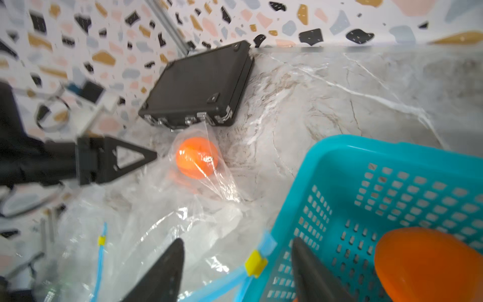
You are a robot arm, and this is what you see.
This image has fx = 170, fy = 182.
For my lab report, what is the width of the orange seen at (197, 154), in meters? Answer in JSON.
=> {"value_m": 0.078}
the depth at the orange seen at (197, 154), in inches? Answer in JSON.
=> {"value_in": 12.1}
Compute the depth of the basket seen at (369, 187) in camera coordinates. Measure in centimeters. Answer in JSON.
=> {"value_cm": 17.4}
